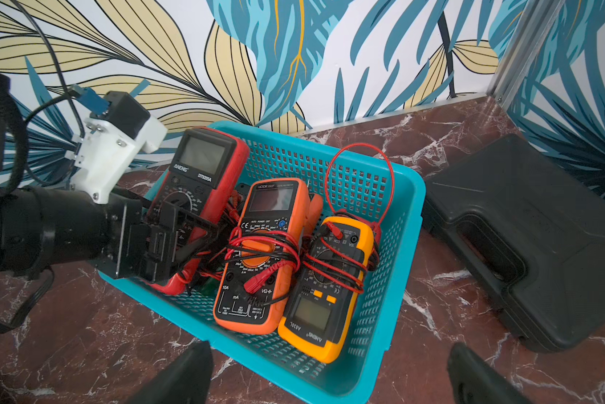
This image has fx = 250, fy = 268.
* **the red multimeter at [200, 181] left-right offset from the jaws:** 6.1 in left
* **hand lateral shift for the basket at [417, 189]:** 4.3 in right
* **tool tip to the red multimeter at [200, 181] along axis:** 8.6 in
